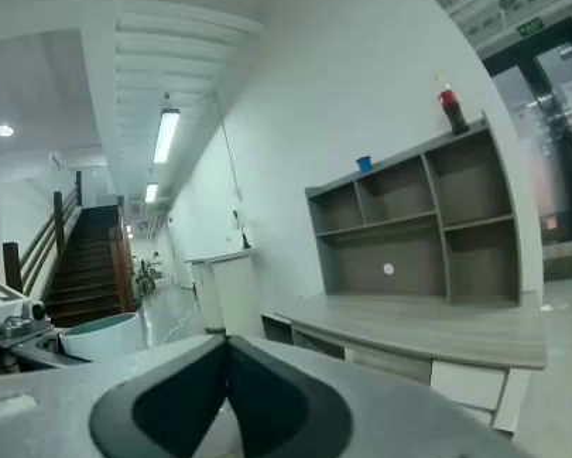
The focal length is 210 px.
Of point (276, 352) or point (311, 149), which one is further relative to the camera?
point (311, 149)

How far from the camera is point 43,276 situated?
193.2 centimetres

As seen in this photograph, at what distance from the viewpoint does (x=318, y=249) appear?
1.199 m

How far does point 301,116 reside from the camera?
51.88 inches

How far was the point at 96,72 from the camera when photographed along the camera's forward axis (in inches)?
41.54

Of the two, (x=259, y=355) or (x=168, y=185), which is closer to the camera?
(x=259, y=355)

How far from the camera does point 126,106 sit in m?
1.795

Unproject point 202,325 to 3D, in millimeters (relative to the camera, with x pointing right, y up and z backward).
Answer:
(-852, -1056, -2046)

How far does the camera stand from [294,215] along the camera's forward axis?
153.5cm

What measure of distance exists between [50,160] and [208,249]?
4.101m

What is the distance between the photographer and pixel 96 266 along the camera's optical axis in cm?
273.9

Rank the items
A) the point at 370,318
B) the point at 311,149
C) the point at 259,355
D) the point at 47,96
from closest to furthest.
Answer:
the point at 259,355, the point at 370,318, the point at 311,149, the point at 47,96

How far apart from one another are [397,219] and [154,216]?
469.4 cm

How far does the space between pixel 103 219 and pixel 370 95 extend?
5280mm

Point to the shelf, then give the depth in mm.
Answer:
(424, 228), 880 mm

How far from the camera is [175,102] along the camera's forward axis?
82.09 inches

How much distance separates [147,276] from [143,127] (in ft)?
10.374

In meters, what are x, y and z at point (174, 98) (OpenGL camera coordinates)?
(-1.219, 1.555, -2.015)
